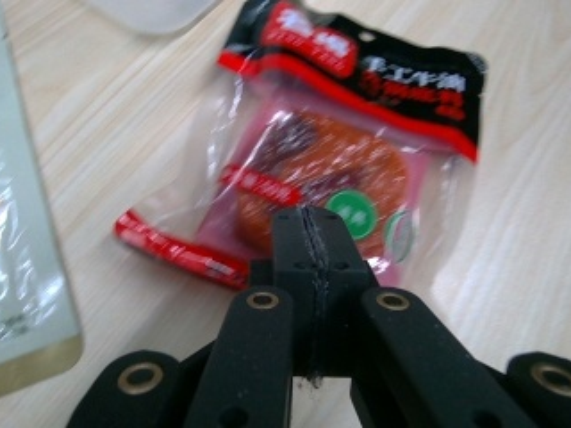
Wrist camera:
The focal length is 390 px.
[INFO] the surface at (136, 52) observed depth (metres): 0.172
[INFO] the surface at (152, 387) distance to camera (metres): 0.053
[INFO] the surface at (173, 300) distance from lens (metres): 0.134
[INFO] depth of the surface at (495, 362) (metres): 0.140
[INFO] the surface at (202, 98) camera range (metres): 0.167
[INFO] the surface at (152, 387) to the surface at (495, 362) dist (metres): 0.131
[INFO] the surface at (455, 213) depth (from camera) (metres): 0.161
